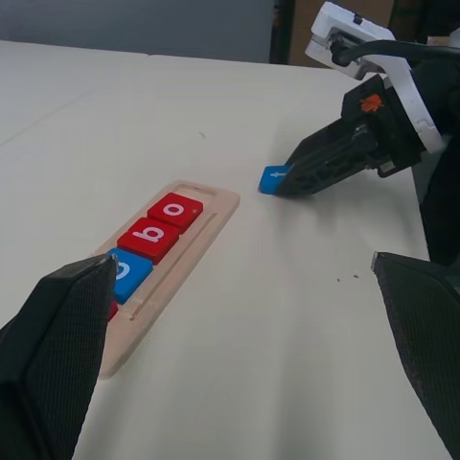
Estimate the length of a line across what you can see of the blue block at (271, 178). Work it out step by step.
Real span ≈ 2.4 cm
Opposite edges: (263, 192), (278, 166)
Apparent span = √((278 - 263)² + (192 - 166)²) = 30 px
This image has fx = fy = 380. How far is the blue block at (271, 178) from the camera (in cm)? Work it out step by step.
Depth = focal length × real span / apparent span = 380 × 2.4 / 30 = 30.4 cm
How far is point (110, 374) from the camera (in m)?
0.178
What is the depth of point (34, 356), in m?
0.061
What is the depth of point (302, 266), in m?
0.240
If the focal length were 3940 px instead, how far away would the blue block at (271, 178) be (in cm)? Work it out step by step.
Depth = focal length × real span / apparent span = 3940 × 2.4 / 30 = 315.2 cm
